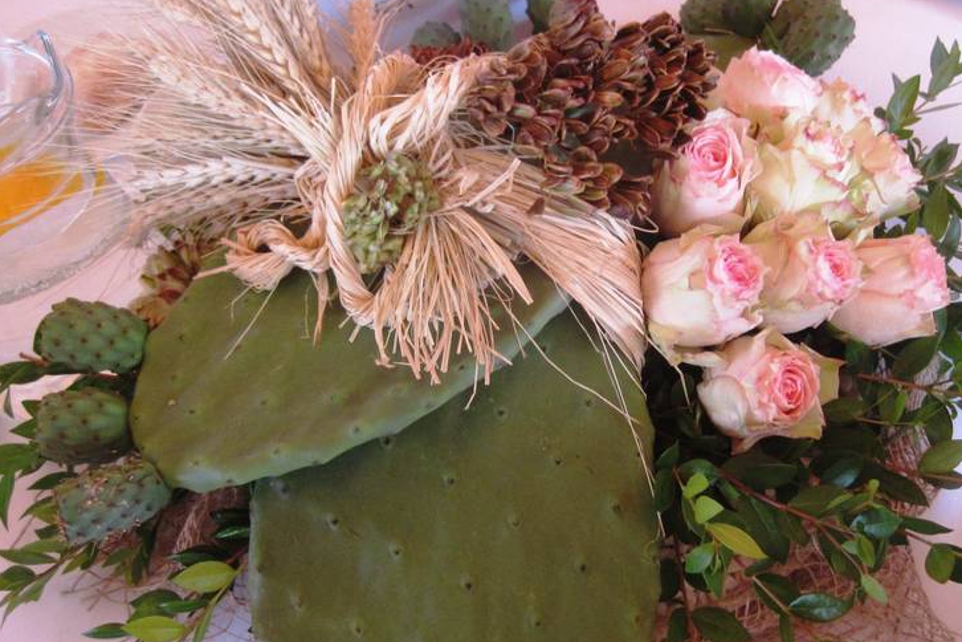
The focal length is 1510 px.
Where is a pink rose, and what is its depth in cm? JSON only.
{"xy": [767, 389], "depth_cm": 60.9}
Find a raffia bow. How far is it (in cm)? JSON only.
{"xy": [327, 151], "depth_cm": 63.5}
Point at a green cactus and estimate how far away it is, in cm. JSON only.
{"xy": [285, 380], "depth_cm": 62.4}
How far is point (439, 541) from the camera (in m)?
0.62
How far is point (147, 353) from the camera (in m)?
0.65
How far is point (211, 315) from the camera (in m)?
0.65
